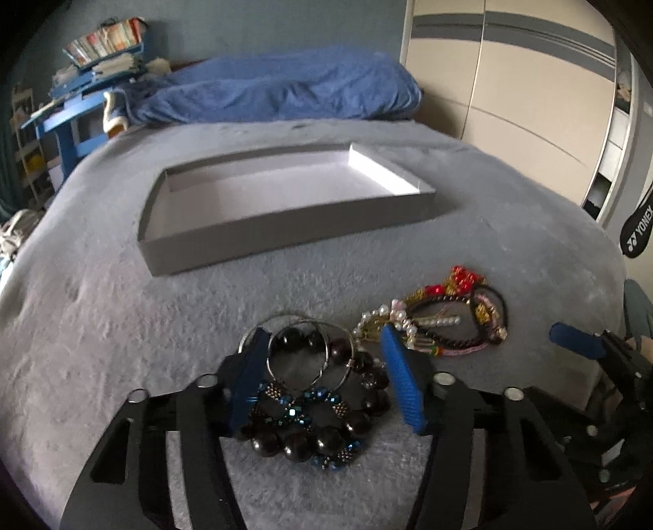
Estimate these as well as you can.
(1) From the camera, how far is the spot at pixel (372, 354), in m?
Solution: 0.142 meters
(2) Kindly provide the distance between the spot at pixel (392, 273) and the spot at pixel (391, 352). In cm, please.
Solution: 10.4 centimeters
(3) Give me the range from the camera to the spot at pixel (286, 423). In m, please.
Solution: 0.103 meters
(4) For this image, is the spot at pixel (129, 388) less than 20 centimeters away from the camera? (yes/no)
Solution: Yes
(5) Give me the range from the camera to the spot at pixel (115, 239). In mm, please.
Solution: 205 millimeters
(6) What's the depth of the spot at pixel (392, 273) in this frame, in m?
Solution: 0.199 meters
